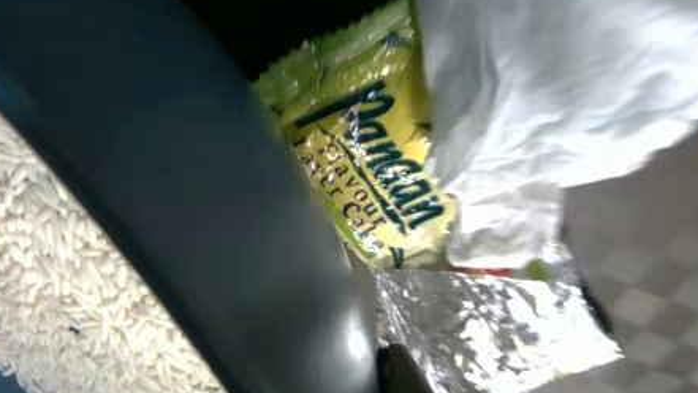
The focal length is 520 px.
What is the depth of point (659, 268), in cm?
14.5
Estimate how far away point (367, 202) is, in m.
0.134
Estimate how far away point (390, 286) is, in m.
0.150
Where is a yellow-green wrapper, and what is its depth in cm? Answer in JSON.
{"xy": [345, 91], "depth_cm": 12.1}
